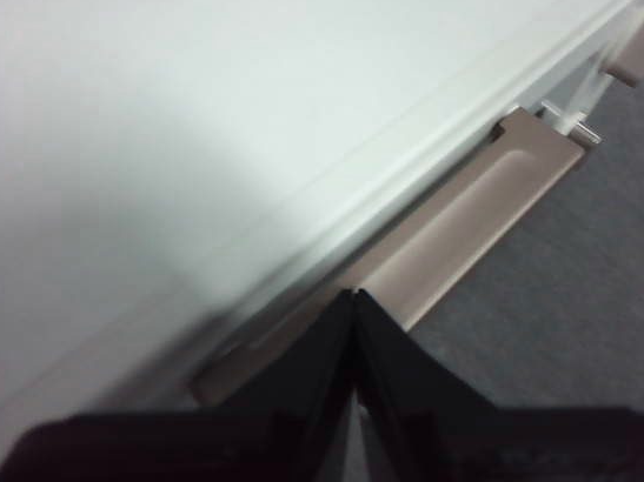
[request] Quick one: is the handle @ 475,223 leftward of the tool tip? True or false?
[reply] False.
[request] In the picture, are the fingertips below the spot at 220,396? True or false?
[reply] False.
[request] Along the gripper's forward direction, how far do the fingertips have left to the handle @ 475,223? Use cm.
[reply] 3.1 centimeters.
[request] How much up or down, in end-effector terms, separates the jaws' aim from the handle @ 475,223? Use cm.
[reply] 1.3 centimeters up.
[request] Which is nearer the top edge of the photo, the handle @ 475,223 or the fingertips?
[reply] The handle @ 475,223.
